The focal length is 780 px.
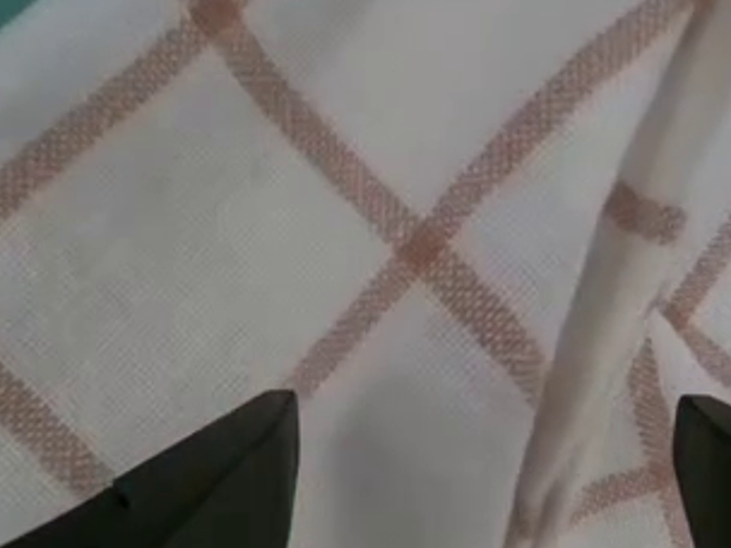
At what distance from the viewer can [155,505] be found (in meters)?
0.07

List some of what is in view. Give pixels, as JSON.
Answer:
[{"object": "cloth", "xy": [482, 436]}]

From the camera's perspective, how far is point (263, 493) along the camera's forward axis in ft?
0.29

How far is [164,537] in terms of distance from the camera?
65mm

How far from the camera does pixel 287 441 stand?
96mm
